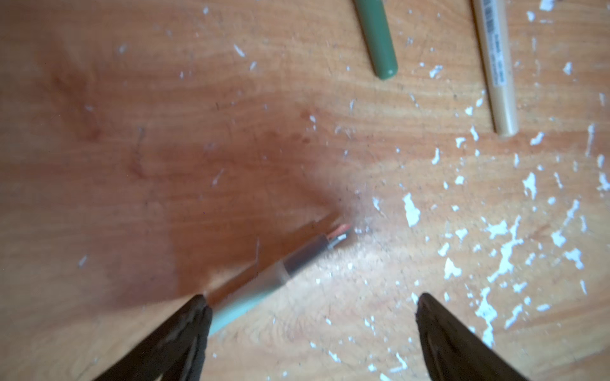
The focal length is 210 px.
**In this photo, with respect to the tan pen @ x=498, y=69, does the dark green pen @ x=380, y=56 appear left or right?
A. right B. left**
B.

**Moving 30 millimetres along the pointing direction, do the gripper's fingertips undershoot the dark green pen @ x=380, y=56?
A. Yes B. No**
A.

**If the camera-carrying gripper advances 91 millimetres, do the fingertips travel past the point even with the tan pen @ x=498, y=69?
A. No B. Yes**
B.

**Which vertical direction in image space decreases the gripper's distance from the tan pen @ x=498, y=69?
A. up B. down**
A.

